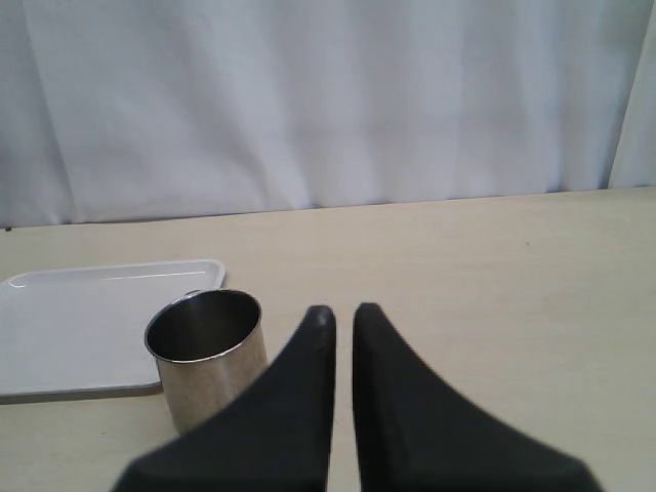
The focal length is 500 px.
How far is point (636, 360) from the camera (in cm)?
40.0
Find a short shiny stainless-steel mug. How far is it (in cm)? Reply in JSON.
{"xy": [206, 340], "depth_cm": 40.9}
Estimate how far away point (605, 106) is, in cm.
64.8
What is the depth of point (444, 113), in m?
0.655
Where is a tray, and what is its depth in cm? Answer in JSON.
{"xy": [74, 323], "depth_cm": 51.6}
